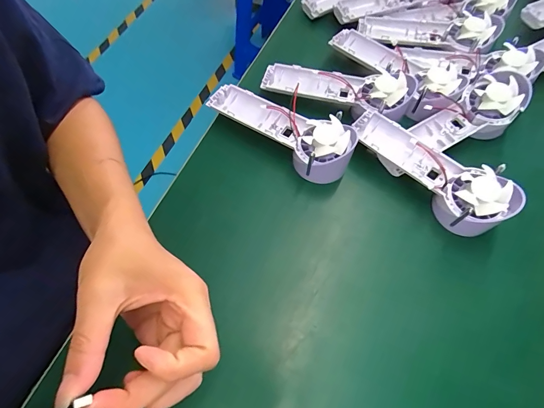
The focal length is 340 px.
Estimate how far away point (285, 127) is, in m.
0.36
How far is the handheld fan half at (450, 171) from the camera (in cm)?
36.1
